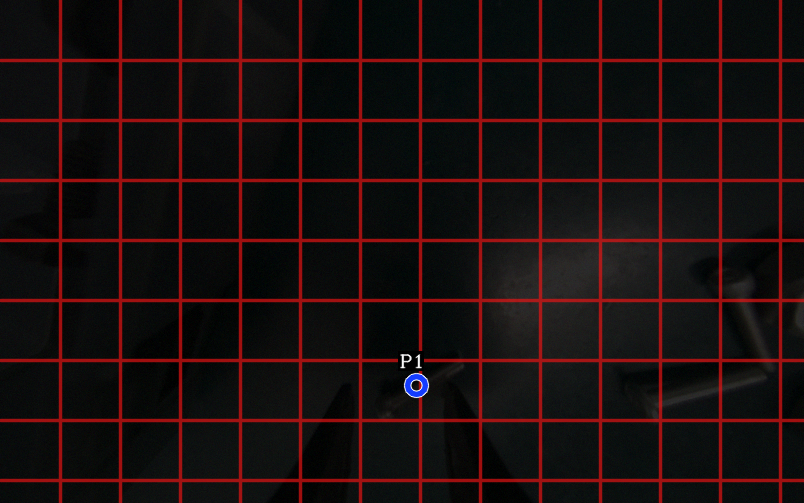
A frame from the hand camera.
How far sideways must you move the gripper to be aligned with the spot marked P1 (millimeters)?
8 mm right.
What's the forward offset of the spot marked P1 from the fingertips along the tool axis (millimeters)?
9 mm.
